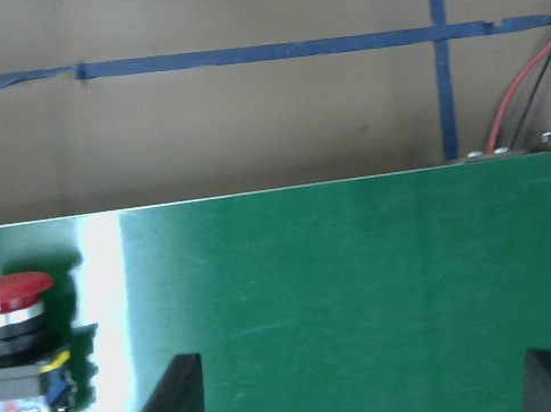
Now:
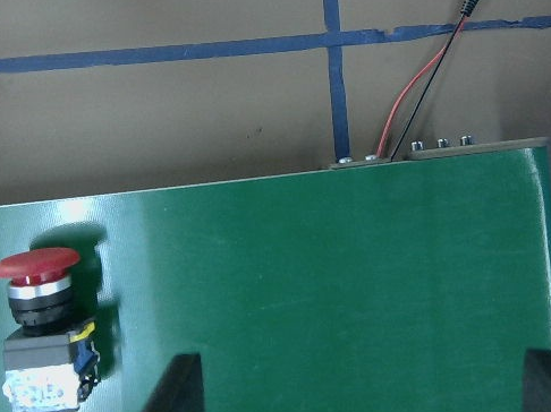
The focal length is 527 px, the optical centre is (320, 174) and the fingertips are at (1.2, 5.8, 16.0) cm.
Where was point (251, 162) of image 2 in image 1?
[356, 161]
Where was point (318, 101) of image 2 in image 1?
[424, 97]
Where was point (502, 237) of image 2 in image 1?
out of view
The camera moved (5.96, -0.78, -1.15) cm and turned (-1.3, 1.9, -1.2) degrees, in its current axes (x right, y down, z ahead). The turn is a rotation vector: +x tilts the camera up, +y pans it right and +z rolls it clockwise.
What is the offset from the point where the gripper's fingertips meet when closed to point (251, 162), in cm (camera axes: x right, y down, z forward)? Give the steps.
In image 1: (356, 161)
Lens distortion: small
With the camera's turn undone = (356, 161) rotated by (1.3, -1.9, 1.2) degrees = (339, 150)
Disparity in x = 339 − 251 = 88 px
Pixels from centre = 339 − 320 = 19 px
Depth = (focal length × move right − pixels from centre × move ahead) ÷ disparity = (527 × 5.96 − 19 × (-1.15)) ÷ 88 = (3140.92 − (-21.85)) ÷ 88 = 3162.77 ÷ 88 = 35.9 cm
Right of the camera = (x − centre x) × depth ÷ focal length = (251 − 320) × 35.9 ÷ 527 = -4.7 cm
Down from the camera = (y − centre y) × depth ÷ focal length = (162 − 174) × 35.9 ÷ 527 = -0.8 cm
Offset = (right, down, depth) − fingertips = (-4.7, -0.8, 35.9) − (1.2, 5.8, 16.0) = (-5.9, -6.6, 19.9) cm
Between the fingers? no
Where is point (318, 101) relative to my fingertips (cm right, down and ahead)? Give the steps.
In image 1: (424, 97)
Lens distortion: small
With the camera's turn undone = (424, 97) rotated by (1.3, -1.9, 1.2) degrees = (408, 87)
Disparity in x = 408 − 318 = 90 px
Pixels from centre = 408 − 320 = 88 px
Depth = (focal length × move right − pixels from centre × move ahead) ÷ disparity = (527 × 5.96 − 88 × (-1.15)) ÷ 90 = (3140.92 − (-101.2)) ÷ 90 = 3242.12 ÷ 90 = 36.0 cm
Right of the camera = (x − centre x) × depth ÷ focal length = (318 − 320) × 36.0 ÷ 527 = -0.1 cm
Down from the camera = (y − centre y) × depth ÷ focal length = (101 − 174) × 36.0 ÷ 527 = -5.0 cm
Offset = (right, down, depth) − fingertips = (-0.1, -5.0, 36.0) − (1.2, 5.8, 16.0) = (-1.3, -10.8, 20.0) cm
Between the fingers? no
